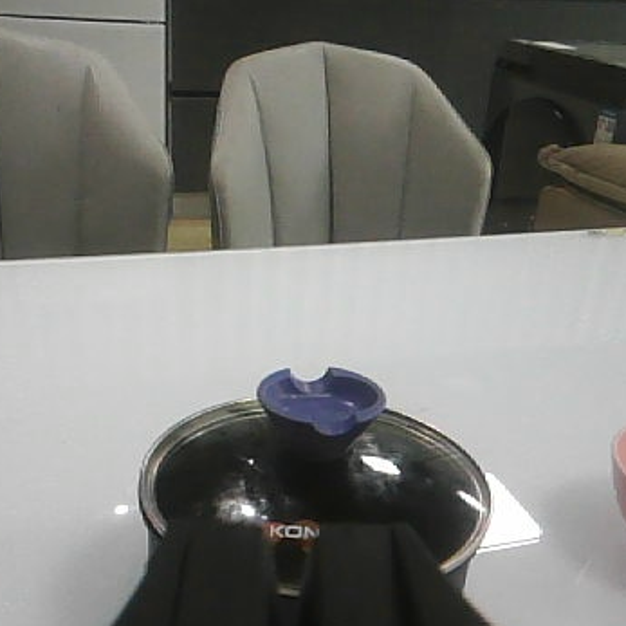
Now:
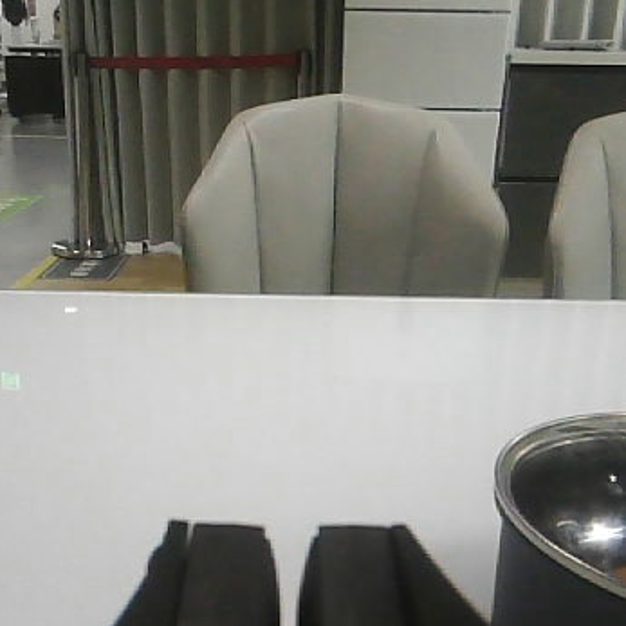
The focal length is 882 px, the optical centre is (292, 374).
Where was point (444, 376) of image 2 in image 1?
[111, 344]
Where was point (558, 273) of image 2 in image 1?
[223, 213]
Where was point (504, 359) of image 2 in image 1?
[167, 321]
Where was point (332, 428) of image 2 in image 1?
[0, 416]
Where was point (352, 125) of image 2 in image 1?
[2, 61]
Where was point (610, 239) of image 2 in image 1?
[267, 175]
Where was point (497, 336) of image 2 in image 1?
[160, 296]
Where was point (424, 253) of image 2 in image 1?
[93, 195]
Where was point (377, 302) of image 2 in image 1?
[43, 265]
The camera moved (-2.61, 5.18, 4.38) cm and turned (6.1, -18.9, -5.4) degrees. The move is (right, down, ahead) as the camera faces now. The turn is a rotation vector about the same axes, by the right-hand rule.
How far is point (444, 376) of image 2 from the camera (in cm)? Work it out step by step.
Match in image 1: (111, 344)
Lens distortion: small
With the camera's turn undone = (111, 344) rotated by (-6.1, 18.9, 5.4) degrees = (404, 436)
Disparity in y = 436 - 376 = 60 px
Pixels from centre = 436 - 374 = 62 px
Depth = (focal length × move down - pixels from centre × move ahead) / disparity = (882 × 5.18 - 62 × 4.38) / 60 = (4568.76 - 271.56) / 60 = 4297.2 / 60 = 71.6 cm
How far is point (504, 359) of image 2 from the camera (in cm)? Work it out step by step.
Match in image 1: (167, 321)
Lens distortion: small
With the camera's turn undone = (167, 321) rotated by (-6.1, 18.9, 5.4) degrees = (462, 418)
Disparity in y = 418 - 359 = 59 px
Pixels from centre = 418 - 374 = 44 px
Depth = (focal length × move down - pixels from centre × move ahead) / disparity = (882 × 5.18 - 44 × 4.38) / 59 = (4568.76 - 192.72) / 59 = 4376.04 / 59 = 74.2 cm
